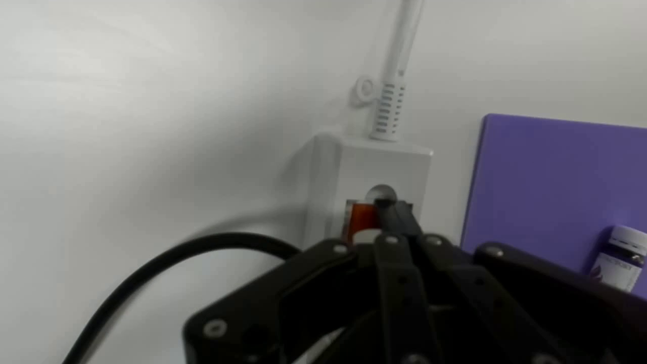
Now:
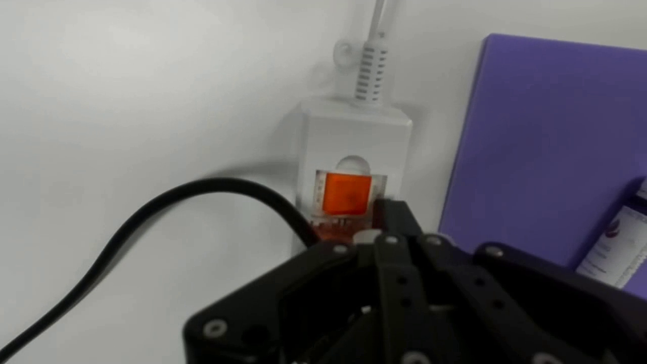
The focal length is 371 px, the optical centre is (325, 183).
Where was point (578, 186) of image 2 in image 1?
[563, 238]
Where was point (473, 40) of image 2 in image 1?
[473, 120]
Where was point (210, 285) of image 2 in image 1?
out of view
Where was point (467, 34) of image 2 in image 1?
[470, 114]
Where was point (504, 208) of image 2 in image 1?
hidden
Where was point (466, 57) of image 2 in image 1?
[469, 133]
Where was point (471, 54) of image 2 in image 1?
[473, 130]
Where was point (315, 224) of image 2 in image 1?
hidden
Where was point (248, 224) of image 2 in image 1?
hidden
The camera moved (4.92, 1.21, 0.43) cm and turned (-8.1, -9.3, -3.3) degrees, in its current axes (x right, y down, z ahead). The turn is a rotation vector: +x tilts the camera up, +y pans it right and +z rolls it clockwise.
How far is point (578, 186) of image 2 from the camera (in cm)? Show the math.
Match in image 1: (563, 238)
Lens distortion: small
Corrected for the turn = (563, 238) rotated by (8.1, 9.3, 3.3) degrees = (652, 206)
Parallax in x = 652 - 578 = 74 px
Pixels from centre = 652 - 325 = 327 px
Depth = (focal length * move right - pixels from centre * move ahead) / parallax = (371 * 4.92 - 327 * 0.43) / 74 = (1825.32 - 140.61) / 74 = 1684.71 / 74 = 22.8 cm
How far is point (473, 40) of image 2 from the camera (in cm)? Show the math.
Match in image 1: (473, 120)
Lens distortion: small
Corrected for the turn = (473, 120) rotated by (8.1, 9.3, 3.3) degrees = (561, 68)
Parallax in x = 561 - 473 = 88 px
Pixels from centre = 561 - 325 = 236 px
Depth = (focal length * move right - pixels from centre * move ahead) / parallax = (371 * 4.92 - 236 * 0.43) / 88 = (1825.32 - 101.48) / 88 = 1723.84 / 88 = 19.6 cm
